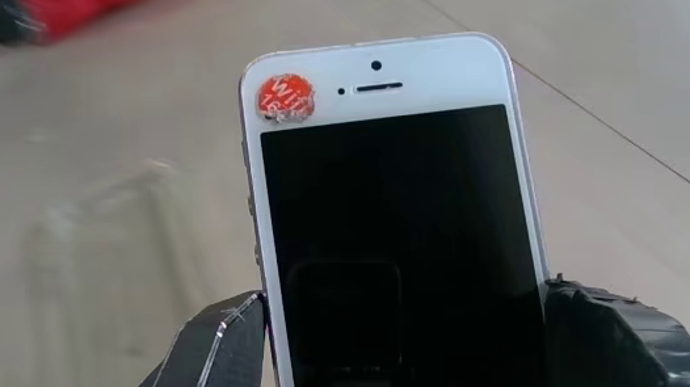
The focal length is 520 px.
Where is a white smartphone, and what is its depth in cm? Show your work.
Location: (403, 263)
Edge pixels: (271, 338), (540, 299)
Size in pixels = √((540 − 271)² + (338 − 299)²) = 272 px
Actual size ≈ 5.2 cm
Distance = focal length × actual size / size in pixels = 520 × 5.2 / 272 = 9.9 cm
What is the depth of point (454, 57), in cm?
11.2
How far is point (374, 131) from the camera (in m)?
0.109
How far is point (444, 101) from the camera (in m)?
0.110
